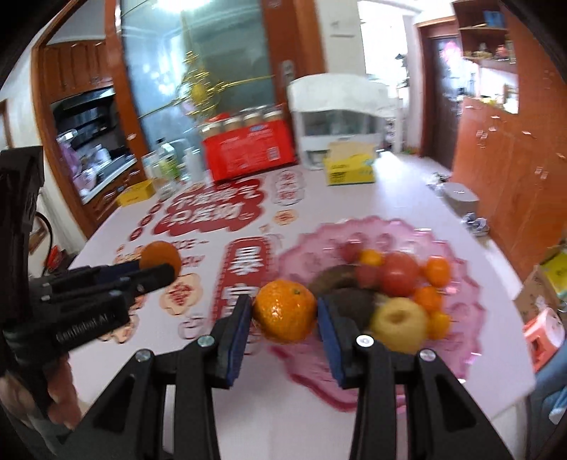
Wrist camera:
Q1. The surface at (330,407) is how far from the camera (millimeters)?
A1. Roughly 188 mm.

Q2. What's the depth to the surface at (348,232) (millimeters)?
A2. It's roughly 320 mm from the lens.

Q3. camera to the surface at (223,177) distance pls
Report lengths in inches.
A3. Looks like 25.8 in.

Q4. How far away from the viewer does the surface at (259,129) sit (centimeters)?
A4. It's roughly 61.4 cm from the lens.

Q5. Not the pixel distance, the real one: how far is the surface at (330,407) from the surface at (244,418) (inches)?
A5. They're about 3.9 in apart.

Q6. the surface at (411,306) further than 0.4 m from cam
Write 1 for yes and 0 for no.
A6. 0

